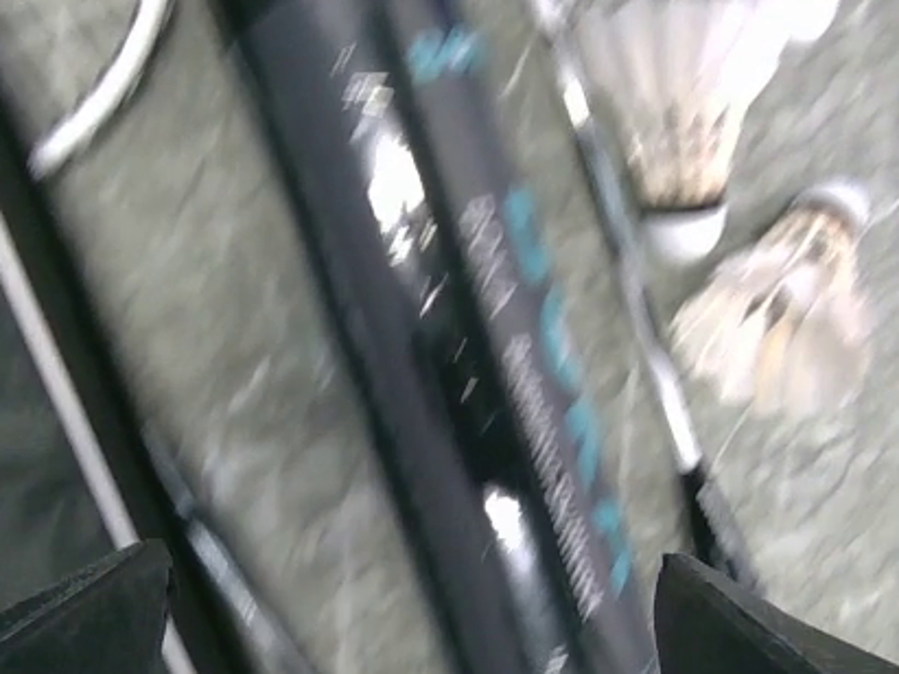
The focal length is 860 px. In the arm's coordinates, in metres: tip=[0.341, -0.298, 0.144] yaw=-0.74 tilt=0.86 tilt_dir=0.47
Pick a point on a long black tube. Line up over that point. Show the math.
Long black tube: pixel (307, 27)
Going straight down, the gripper lands at: (274, 485)
Error right in the image ≈ -0.003 m
Error up in the image ≈ 0.113 m
Image right, in the arm's axes = (cos(yaw), sin(yaw)) = (cos(-0.74), sin(-0.74)) = (0.738, -0.674)
Image up, in the arm's axes = (-sin(yaw), cos(yaw)) = (0.674, 0.738)
Move = error right × image right + error up × image up = -0.003 × (0.738, -0.674) + 0.113 × (0.674, 0.738) = (0.074, 0.085) m
Goal = tip + move = (0.341, -0.298) + (0.074, 0.085) = (0.415, -0.213) m
Length of the move = √(0.074² + 0.085²) = 0.113 m
Already lined up (within 0.02 m)? 0.113 ≥ 0.02, so no
